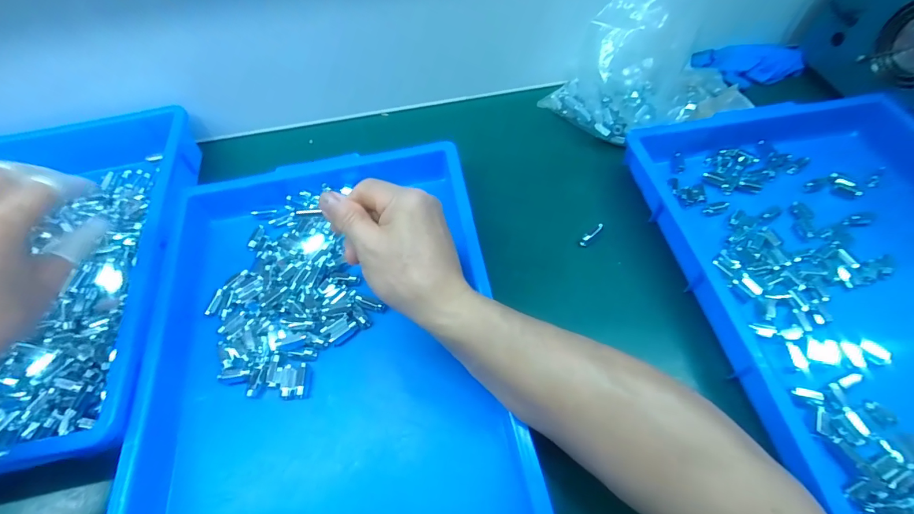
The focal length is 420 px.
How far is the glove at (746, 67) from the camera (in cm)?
53.7
